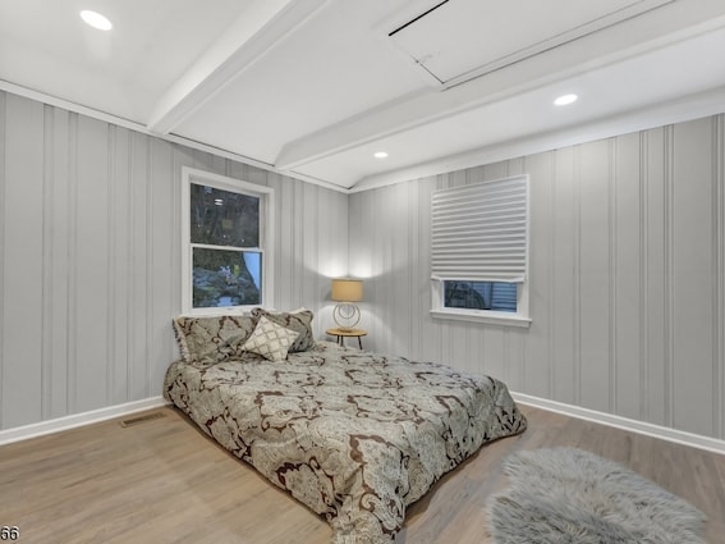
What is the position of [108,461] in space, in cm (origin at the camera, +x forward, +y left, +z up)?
(225, 160, -119)

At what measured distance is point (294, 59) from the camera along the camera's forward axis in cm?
234

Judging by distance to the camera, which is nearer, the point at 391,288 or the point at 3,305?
the point at 3,305

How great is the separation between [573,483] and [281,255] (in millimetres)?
3300

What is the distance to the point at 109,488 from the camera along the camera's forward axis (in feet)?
6.48

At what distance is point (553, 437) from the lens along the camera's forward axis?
8.99 feet

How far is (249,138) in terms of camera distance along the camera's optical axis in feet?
11.4

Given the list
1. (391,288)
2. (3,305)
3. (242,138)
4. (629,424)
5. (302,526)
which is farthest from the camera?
(391,288)

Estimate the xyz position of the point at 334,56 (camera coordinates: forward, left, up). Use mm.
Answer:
(2300, 182, 1372)

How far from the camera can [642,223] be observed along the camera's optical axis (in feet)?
9.45

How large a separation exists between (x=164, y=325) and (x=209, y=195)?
1.35 m

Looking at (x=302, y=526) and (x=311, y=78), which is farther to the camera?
(x=311, y=78)

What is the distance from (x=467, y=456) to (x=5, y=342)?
3.23 metres

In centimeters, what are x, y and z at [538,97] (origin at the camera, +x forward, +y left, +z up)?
(267, -130, 128)

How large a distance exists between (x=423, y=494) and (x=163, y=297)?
2671 mm

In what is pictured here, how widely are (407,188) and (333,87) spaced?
1872mm

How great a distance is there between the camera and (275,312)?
379cm

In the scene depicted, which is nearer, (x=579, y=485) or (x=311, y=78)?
(x=579, y=485)

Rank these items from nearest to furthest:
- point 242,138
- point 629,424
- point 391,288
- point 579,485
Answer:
point 579,485
point 629,424
point 242,138
point 391,288

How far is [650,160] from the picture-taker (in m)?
2.85

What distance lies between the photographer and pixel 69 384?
273 centimetres

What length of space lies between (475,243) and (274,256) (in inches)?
86.3

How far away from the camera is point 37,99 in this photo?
2.59 m
